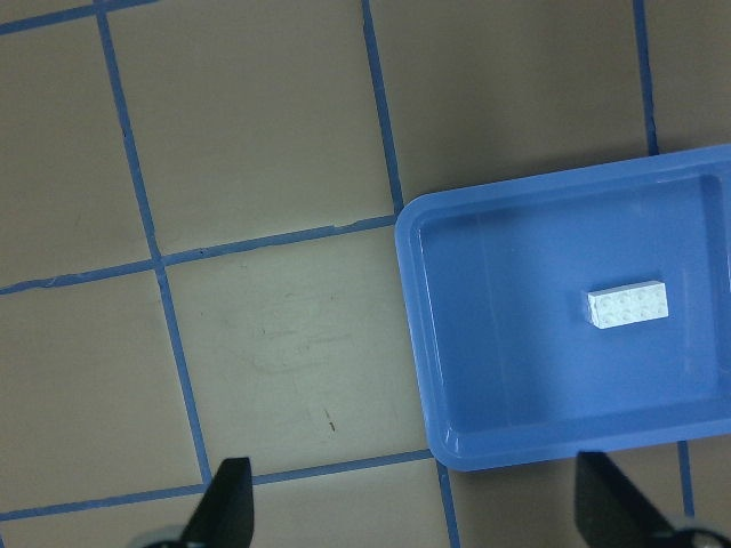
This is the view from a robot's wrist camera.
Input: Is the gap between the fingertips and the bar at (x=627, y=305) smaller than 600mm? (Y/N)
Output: Y
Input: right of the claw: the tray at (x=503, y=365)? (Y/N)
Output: Y
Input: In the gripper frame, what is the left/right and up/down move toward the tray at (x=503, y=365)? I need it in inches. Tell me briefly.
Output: Move the gripper 4.6in right and 2.8in down.
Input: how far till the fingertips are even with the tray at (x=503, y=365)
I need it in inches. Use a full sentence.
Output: The remaining forward travel before the fingers are even with the tray at (x=503, y=365) is 14.0in.
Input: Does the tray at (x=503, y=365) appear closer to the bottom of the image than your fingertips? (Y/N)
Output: N.
